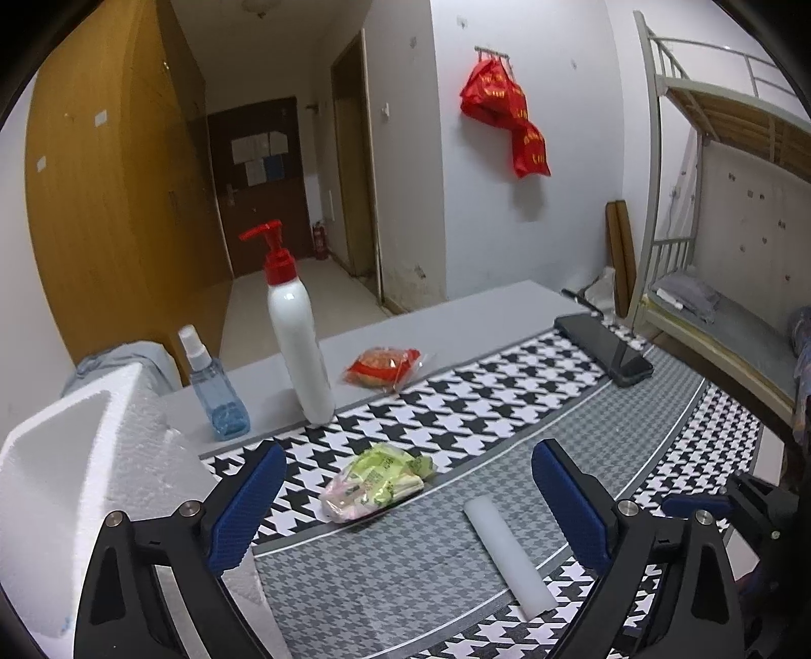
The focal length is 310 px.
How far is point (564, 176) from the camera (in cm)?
139.6
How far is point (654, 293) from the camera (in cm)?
110.6
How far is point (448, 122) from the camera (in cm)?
102.2
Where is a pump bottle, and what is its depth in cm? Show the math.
Location: (294, 330)
Endpoints: (273, 331), (314, 317)
Size in the image = sqrt((314 - 273)**2 + (331 - 317)**2) = 43 px
Physical size ~ 3.7 cm
Distance = focal length * physical size / size in the image = 310 * 3.7 / 43 = 26.7 cm
